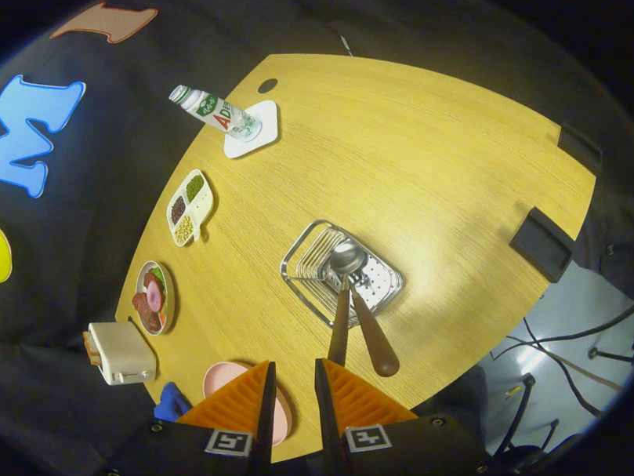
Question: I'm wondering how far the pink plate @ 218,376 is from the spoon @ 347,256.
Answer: I'd say 34.3 centimeters.

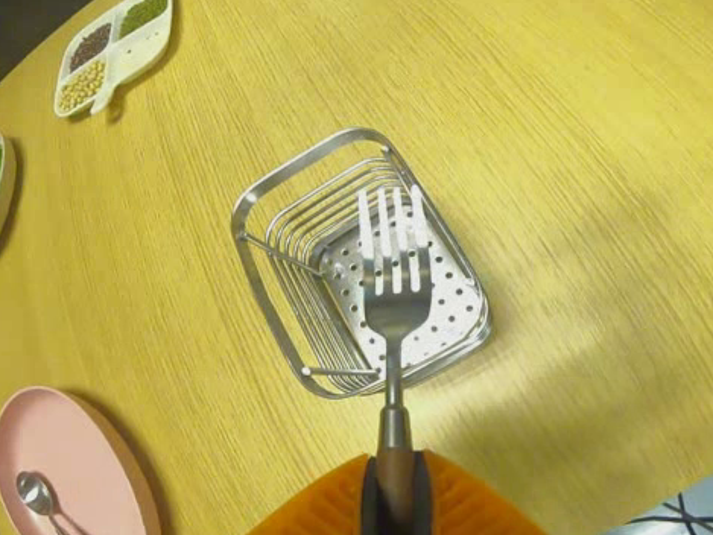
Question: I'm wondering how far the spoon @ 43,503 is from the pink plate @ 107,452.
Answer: I'd say 12.1 centimeters.

